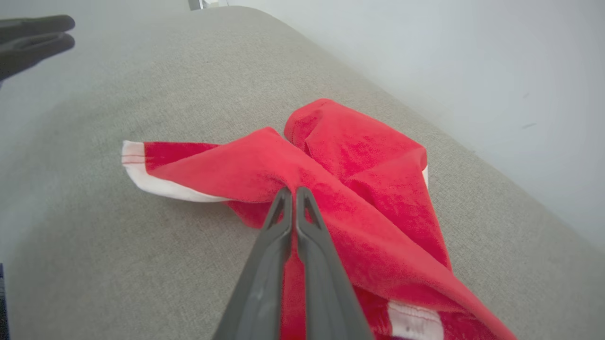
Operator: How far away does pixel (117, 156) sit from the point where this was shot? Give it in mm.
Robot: That's 219 millimetres.
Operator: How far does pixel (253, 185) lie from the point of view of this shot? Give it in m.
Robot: It's roughly 0.129 metres from the lens.
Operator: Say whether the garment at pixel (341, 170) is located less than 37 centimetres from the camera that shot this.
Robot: yes
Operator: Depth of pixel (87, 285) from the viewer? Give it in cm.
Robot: About 16.2 centimetres from the camera.
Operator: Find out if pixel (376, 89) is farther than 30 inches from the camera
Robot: no
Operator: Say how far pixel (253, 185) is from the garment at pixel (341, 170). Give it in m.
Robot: About 0.071 metres, straight-line.
